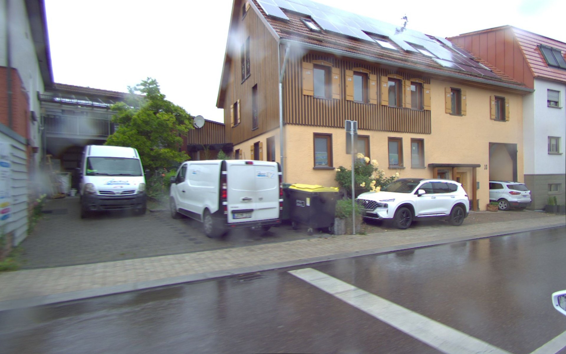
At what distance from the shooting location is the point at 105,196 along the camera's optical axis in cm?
940

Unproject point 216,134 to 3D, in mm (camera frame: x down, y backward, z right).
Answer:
(-2782, -19095, -4541)

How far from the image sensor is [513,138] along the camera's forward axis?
17.9 m

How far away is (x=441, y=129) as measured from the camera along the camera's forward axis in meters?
15.1

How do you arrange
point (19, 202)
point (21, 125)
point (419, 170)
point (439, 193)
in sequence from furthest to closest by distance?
point (419, 170) > point (439, 193) > point (21, 125) > point (19, 202)

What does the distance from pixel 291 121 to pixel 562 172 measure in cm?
1985

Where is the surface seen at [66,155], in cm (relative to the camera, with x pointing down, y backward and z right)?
(-139, -1786, -1346)

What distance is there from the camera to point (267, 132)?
1266 cm

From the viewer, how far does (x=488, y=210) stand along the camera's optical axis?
15.3 m

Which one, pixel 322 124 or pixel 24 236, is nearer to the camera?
pixel 24 236

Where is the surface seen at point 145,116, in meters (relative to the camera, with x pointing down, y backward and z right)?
(-2.93, -14.23, -6.85)

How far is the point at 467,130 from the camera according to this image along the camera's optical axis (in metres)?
16.1

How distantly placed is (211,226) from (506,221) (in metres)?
11.9

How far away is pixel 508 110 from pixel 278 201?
17591 mm

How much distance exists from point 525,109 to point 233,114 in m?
17.9

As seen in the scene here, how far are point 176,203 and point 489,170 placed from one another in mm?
19989

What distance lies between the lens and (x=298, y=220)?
8.63 m

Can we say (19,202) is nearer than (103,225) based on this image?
Yes

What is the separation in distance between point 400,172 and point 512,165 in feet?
32.1

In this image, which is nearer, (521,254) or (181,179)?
(181,179)

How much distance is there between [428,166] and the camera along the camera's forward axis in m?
14.6

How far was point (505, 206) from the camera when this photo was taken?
1676 centimetres

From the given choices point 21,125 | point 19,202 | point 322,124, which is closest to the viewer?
point 19,202
